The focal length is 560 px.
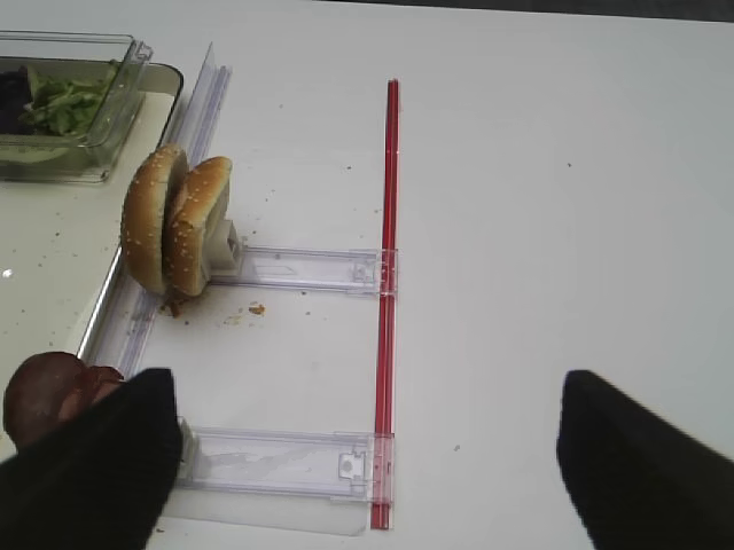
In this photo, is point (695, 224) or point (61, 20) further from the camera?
point (61, 20)

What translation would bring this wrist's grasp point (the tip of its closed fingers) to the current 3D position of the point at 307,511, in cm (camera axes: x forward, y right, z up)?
(19.3, -3.4, -10.8)

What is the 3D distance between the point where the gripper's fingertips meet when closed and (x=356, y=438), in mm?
230

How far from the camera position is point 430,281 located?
406 mm

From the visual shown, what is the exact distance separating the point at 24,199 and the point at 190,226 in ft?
0.652

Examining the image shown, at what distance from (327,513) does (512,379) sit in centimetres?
14.1

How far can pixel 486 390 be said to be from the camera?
358 mm

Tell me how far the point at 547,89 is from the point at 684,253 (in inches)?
8.11

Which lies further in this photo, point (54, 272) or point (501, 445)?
point (54, 272)

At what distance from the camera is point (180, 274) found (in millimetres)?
341

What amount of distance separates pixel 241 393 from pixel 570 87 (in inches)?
16.45

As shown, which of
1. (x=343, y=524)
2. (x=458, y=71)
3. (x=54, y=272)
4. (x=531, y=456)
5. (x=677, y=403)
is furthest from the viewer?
(x=458, y=71)

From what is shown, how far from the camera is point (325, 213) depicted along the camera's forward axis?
0.440m

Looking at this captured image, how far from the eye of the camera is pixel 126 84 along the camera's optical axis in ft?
1.531

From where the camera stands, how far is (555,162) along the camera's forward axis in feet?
1.583

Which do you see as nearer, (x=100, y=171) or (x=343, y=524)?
(x=343, y=524)

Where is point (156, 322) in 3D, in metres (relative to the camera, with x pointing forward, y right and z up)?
(0.378, -0.144, -0.044)

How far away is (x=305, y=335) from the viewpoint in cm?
37.6

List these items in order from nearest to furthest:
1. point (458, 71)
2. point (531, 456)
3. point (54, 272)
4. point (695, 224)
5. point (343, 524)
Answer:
point (343, 524)
point (531, 456)
point (54, 272)
point (695, 224)
point (458, 71)

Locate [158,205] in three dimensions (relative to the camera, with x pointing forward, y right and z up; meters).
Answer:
(0.318, -0.119, 0.029)

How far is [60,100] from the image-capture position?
462 mm

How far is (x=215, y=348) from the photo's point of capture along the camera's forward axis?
36.8 centimetres

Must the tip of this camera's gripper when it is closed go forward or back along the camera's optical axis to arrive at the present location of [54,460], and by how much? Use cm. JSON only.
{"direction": "back", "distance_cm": 3.8}

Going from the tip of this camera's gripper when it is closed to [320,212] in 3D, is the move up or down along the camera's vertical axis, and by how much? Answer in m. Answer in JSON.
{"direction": "up", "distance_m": 0.069}

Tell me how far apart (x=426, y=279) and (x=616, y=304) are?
0.444 ft

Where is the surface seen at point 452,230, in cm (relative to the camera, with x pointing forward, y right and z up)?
(43.5, 6.4, 2.1)

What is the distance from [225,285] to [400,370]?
0.452ft
